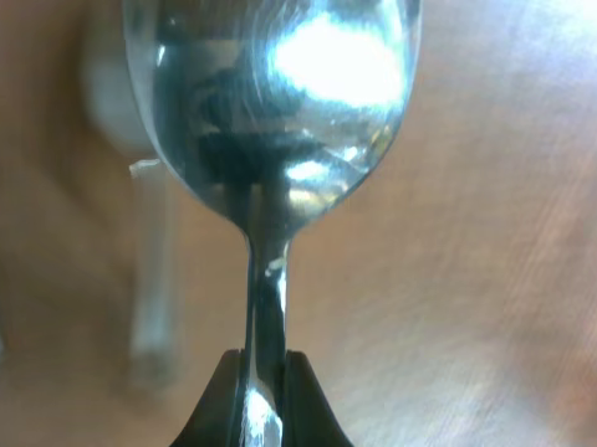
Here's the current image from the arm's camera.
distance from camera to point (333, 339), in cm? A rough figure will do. Maybe 20 cm.
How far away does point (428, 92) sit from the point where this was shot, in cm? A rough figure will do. Point (428, 92) sits about 15 cm away.
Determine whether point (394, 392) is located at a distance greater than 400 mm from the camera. no
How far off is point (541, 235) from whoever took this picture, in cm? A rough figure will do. Roughly 18 cm from the viewpoint.
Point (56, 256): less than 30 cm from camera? yes
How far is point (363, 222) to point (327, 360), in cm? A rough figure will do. Estimated: 7 cm.
